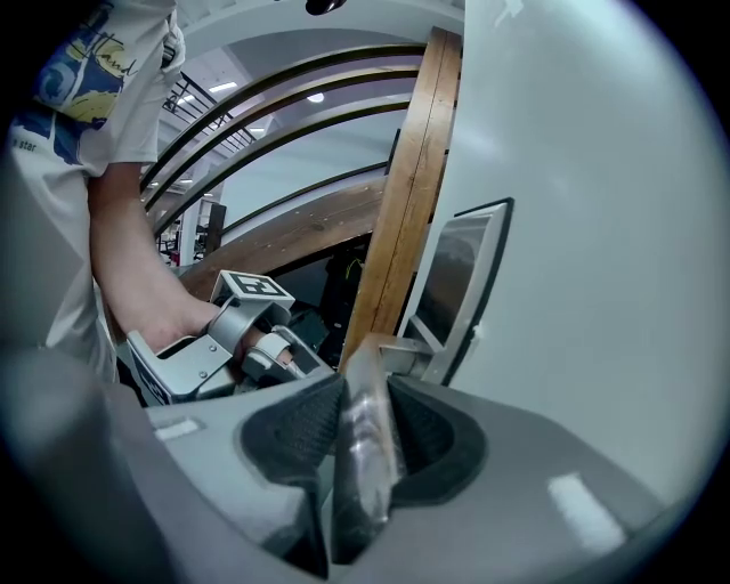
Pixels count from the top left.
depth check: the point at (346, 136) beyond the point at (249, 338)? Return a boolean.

true

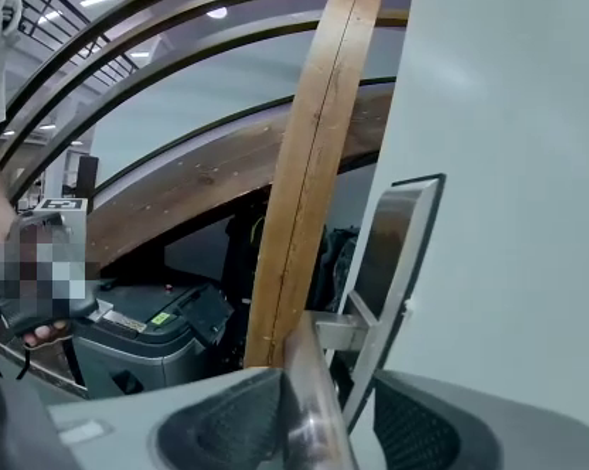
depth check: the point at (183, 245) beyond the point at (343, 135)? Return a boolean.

true

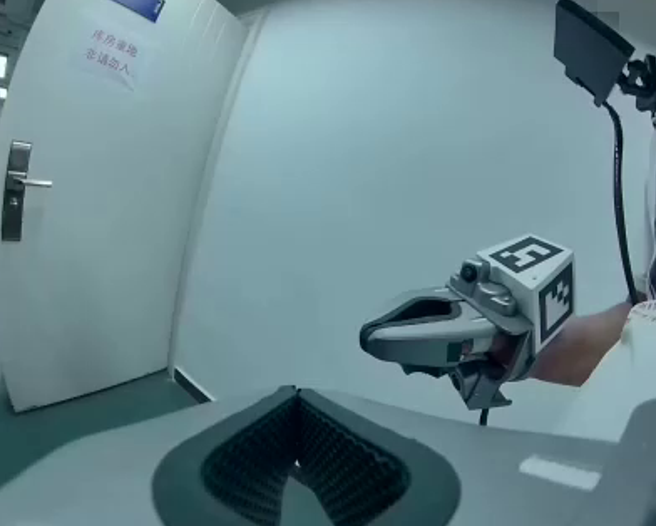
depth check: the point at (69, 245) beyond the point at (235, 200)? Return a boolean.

false

